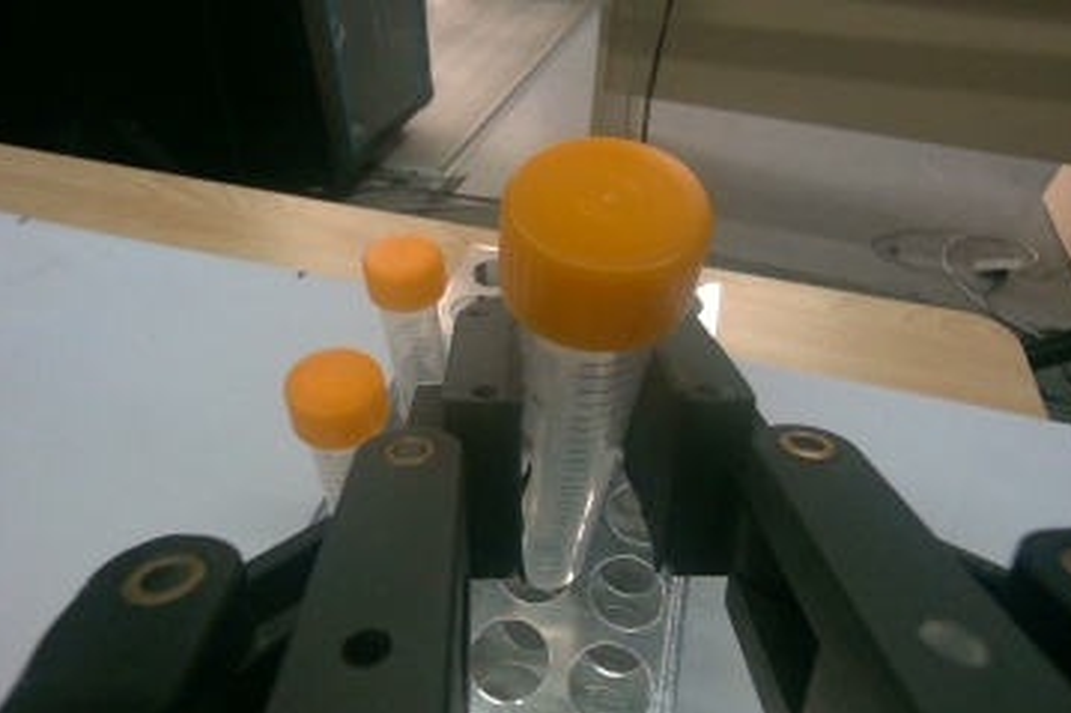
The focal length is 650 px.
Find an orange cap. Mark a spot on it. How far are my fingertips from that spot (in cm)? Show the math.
Where the fingertips would meet: pixel (575, 395), depth ≈ 11.2 cm
Orange cap: pixel (607, 222), depth ≈ 6.1 cm
Forward = object depth - fingertip depth = 6.1 - 11.2 = -5.1 cm
Right of the fingertips ≈ -0.1 cm
Down from the fingertips ≈ -1.9 cm
Total distance = √(forward² + right² + down²) = √((-5.1)² + (-0.1)² + (-1.9)²) = 5.4 cm
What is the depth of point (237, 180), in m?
1.51
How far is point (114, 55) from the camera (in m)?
1.21
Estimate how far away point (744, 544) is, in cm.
7.8
